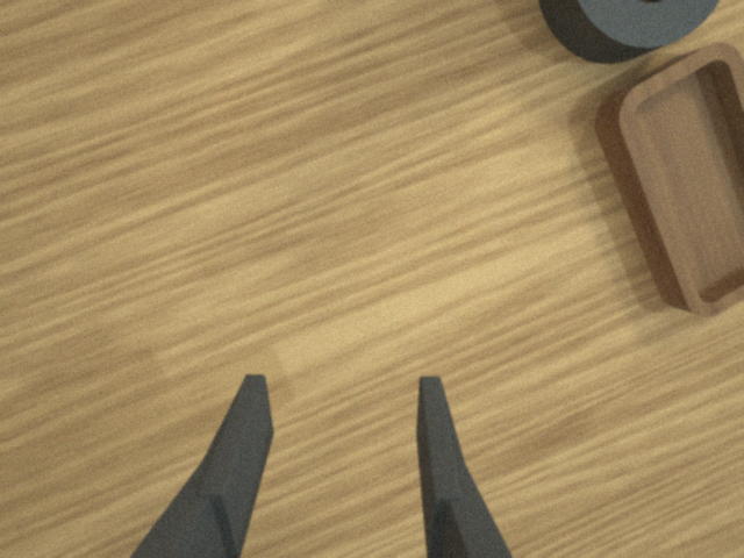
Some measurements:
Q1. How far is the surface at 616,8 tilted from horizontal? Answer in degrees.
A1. 0

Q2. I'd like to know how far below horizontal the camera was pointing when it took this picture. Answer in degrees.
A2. 77

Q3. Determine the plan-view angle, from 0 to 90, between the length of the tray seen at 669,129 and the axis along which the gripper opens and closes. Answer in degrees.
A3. 61

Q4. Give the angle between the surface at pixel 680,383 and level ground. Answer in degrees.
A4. 0

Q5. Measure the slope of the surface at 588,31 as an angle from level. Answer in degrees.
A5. 90

